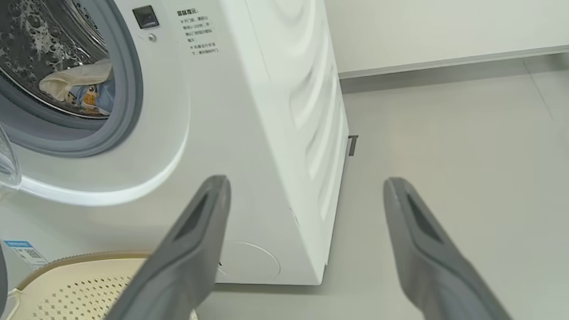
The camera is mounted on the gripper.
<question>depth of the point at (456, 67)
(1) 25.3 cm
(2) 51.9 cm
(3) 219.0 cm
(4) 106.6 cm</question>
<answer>4</answer>
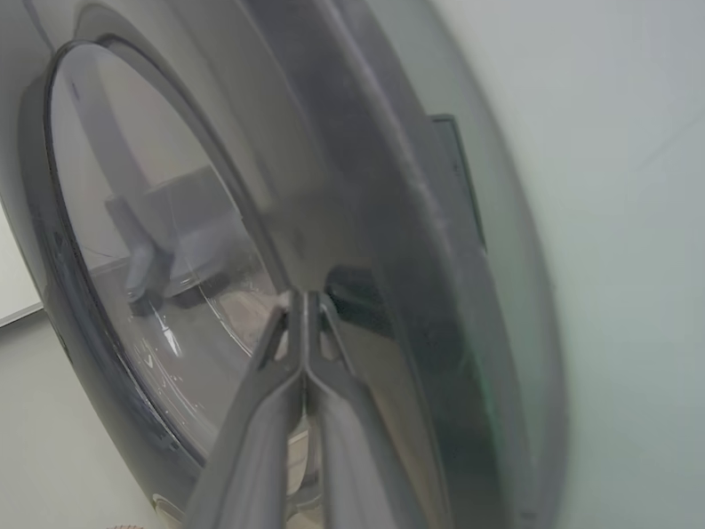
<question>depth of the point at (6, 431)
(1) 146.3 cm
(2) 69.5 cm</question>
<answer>2</answer>
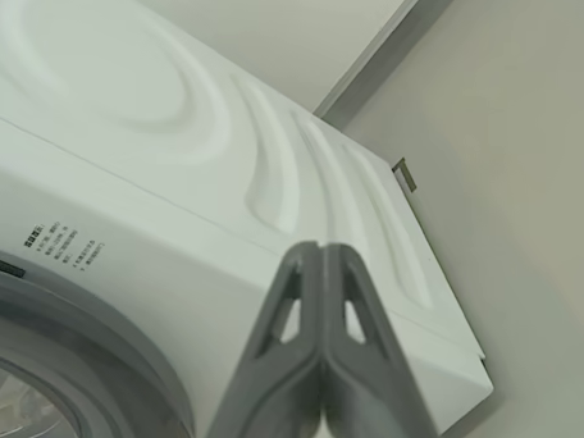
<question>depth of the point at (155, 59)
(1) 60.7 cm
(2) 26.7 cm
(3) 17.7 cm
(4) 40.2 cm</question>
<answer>1</answer>
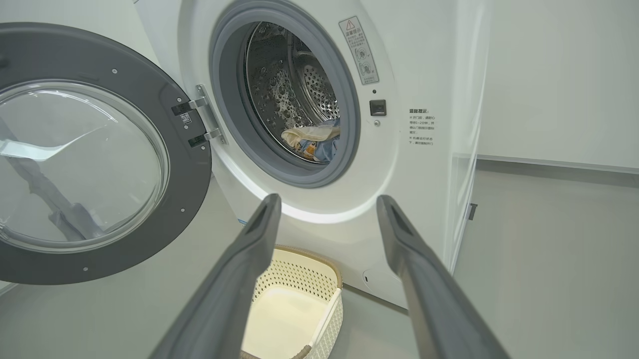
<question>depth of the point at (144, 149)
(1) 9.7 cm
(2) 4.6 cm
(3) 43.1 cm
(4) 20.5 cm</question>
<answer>3</answer>
